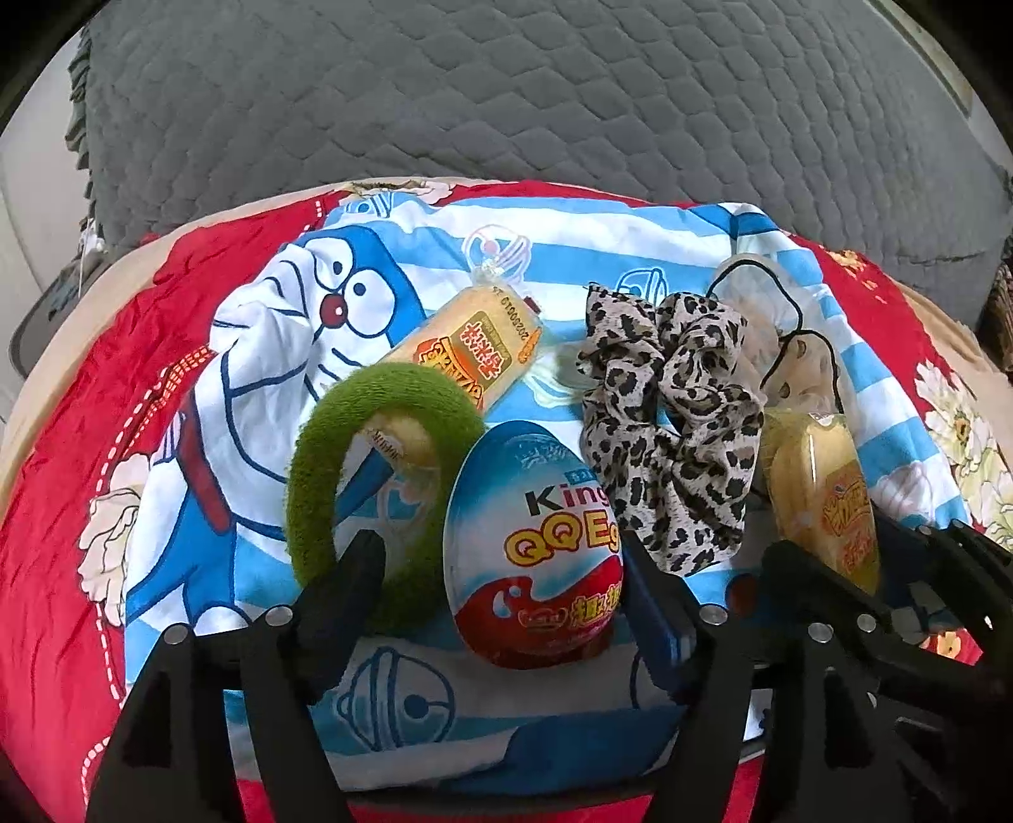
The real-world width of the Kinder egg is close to 4.2 centimetres.
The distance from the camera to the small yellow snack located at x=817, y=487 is 9.5 centimetres.
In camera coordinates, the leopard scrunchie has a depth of 11.6 centimetres.
